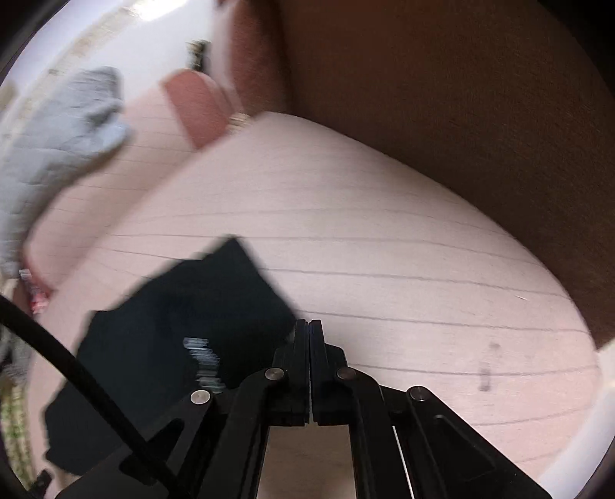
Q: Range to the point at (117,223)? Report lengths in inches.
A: Approx. 17.7 inches.
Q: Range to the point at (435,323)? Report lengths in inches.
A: Approx. 6.2 inches.
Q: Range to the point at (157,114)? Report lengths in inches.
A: Approx. 15.6 inches.
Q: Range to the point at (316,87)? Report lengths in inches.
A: Approx. 14.3 inches.
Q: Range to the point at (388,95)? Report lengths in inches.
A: Approx. 9.0 inches.
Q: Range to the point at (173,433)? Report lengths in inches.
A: Approx. 1.8 inches.
